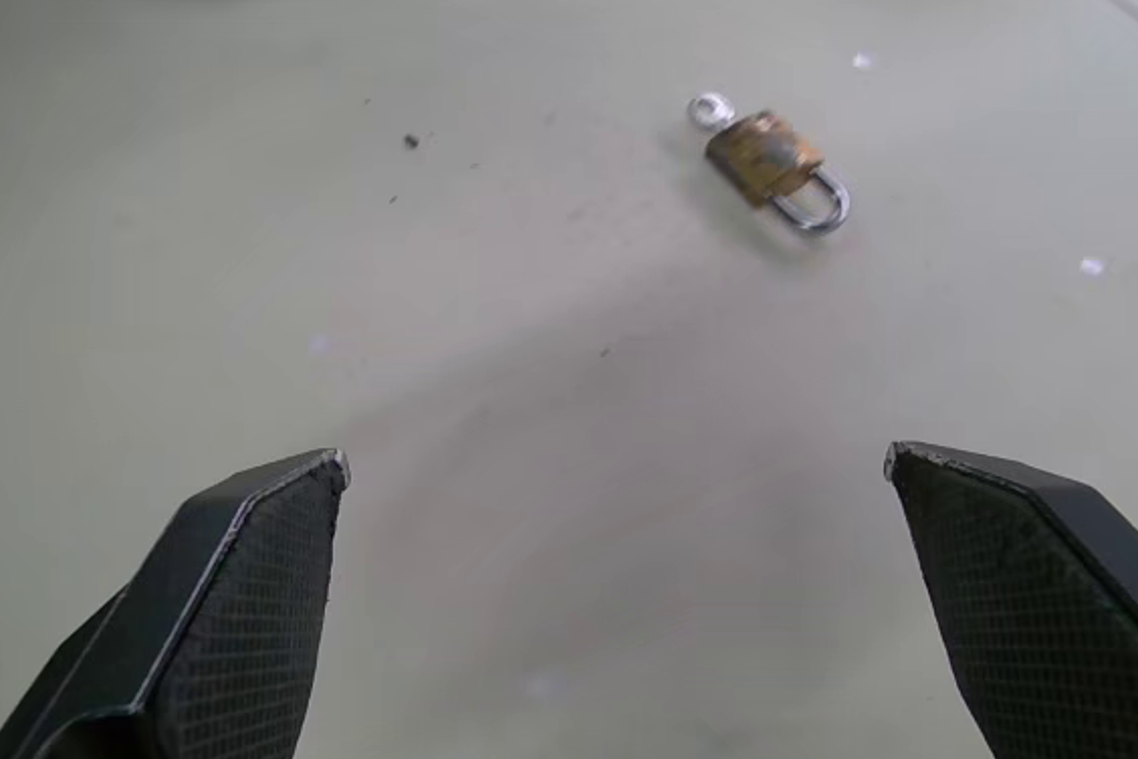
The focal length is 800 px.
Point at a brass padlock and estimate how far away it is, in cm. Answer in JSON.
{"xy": [757, 150], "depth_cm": 19.9}
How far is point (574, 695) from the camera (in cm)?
12.6
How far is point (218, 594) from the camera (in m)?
0.07
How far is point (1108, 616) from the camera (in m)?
0.06
